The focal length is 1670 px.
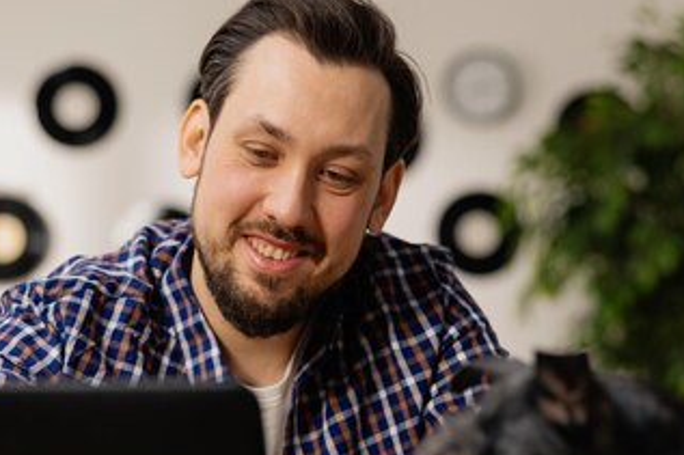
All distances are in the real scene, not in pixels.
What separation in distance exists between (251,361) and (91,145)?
4706 mm

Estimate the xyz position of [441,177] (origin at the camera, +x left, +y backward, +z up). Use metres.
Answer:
(-0.39, -6.62, 0.20)

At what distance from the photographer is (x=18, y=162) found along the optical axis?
6.66 meters

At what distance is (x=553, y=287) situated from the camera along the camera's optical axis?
205 inches

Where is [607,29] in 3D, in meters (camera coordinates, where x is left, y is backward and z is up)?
(-1.04, -6.60, 0.78)

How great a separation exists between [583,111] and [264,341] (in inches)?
178

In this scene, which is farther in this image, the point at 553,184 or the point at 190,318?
the point at 553,184

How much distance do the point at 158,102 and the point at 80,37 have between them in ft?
1.35

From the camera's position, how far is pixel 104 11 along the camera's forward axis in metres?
6.70

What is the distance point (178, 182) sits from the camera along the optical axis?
6.57m

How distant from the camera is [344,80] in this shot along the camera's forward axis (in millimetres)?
1875

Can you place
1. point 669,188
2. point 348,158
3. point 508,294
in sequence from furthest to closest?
point 508,294 > point 669,188 > point 348,158

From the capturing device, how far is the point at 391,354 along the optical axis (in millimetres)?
2008

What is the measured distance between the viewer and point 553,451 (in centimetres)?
85

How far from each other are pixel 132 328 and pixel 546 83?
4.86 meters

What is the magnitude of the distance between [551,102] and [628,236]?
1512 millimetres

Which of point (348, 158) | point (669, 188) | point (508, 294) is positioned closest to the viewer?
point (348, 158)

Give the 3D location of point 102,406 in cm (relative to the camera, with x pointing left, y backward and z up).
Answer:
(12, -87, -9)

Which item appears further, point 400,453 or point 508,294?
point 508,294

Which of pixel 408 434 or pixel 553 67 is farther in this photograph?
pixel 553 67

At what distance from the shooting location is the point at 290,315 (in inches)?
76.7

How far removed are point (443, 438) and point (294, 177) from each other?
0.98m

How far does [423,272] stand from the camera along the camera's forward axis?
2097mm
